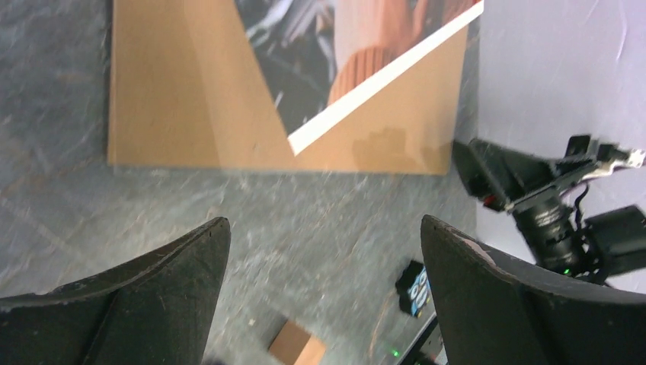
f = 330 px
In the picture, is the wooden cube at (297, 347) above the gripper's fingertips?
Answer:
no
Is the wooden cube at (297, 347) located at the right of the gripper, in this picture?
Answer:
no
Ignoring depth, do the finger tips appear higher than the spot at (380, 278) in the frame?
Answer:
yes
